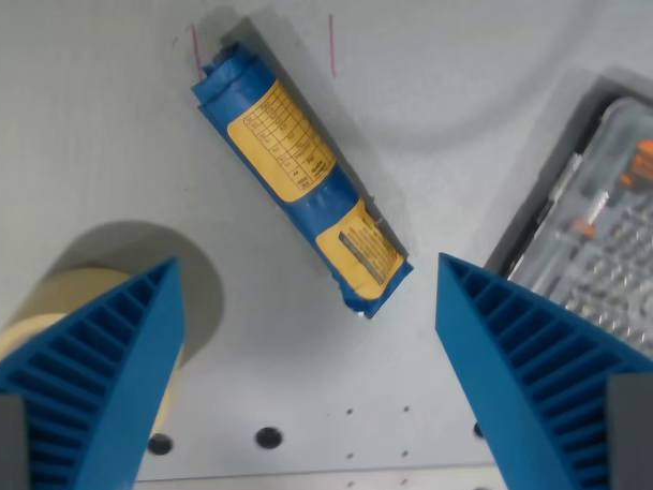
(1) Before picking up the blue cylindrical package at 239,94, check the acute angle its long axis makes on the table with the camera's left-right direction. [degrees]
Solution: 56
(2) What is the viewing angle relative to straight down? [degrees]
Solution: 24
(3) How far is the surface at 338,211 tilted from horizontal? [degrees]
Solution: 10
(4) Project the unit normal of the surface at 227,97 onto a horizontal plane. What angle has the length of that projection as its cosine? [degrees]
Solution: 69
